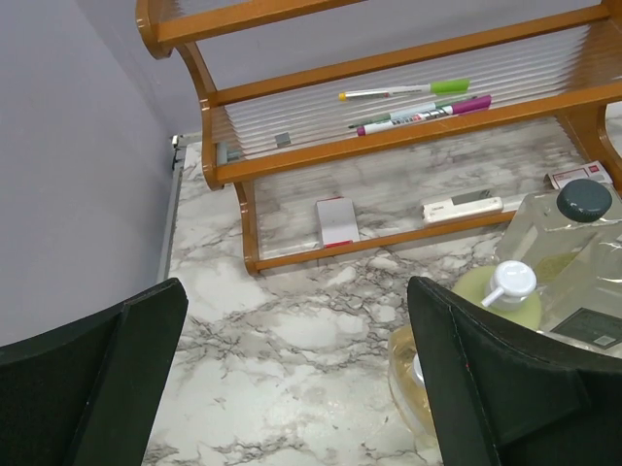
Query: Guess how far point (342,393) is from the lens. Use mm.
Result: ~425 mm
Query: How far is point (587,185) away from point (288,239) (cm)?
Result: ~34.9 cm
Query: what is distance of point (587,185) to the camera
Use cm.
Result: ~30.5 cm
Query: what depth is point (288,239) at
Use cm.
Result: ~53.6 cm
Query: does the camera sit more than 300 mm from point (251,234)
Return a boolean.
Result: True
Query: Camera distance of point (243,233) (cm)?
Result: ~50.5 cm
